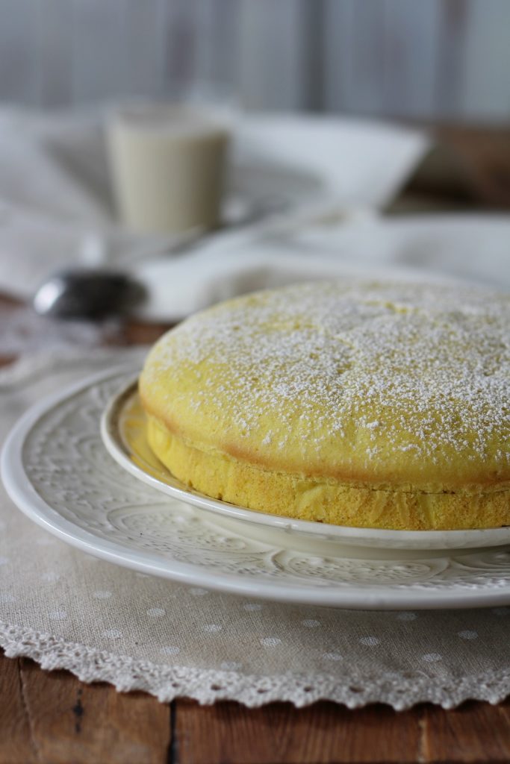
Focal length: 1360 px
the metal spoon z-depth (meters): 0.791
